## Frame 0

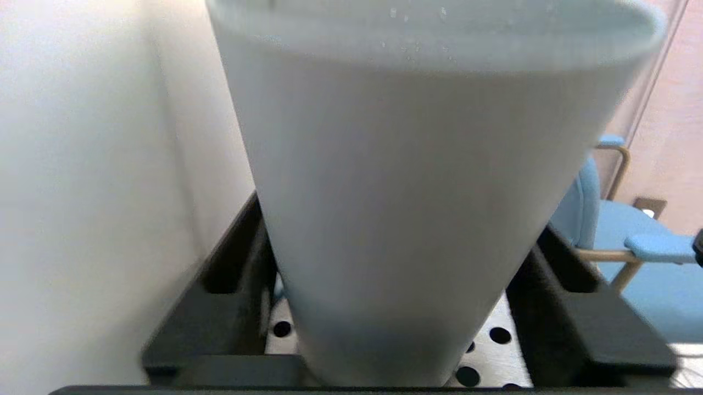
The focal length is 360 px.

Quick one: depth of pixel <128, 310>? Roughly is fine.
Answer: 0.09 m
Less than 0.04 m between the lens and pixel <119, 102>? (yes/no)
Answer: no
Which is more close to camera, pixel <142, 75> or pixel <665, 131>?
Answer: pixel <142, 75>
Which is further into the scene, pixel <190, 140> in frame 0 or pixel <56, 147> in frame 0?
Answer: pixel <190, 140> in frame 0
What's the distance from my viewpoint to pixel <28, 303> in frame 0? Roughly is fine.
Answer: 0.08 m
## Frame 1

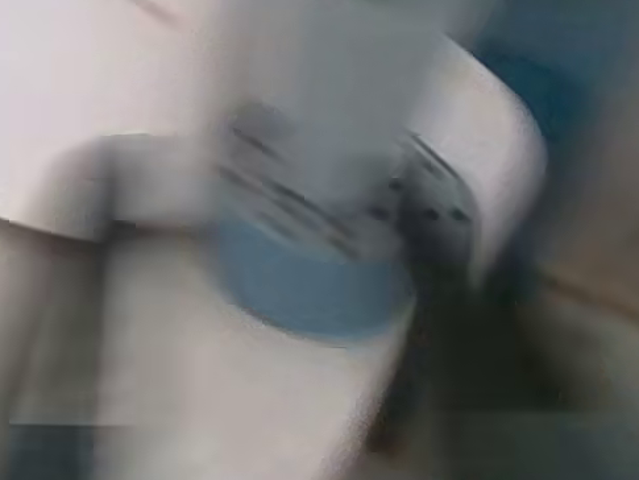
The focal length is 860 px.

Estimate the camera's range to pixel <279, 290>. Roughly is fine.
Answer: 0.42 m
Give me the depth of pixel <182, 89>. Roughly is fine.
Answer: 0.39 m
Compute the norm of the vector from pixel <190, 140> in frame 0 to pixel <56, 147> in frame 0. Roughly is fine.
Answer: 0.03 m
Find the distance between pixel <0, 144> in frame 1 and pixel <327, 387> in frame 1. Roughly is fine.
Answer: 0.20 m
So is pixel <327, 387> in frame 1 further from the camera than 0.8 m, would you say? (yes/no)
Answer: no
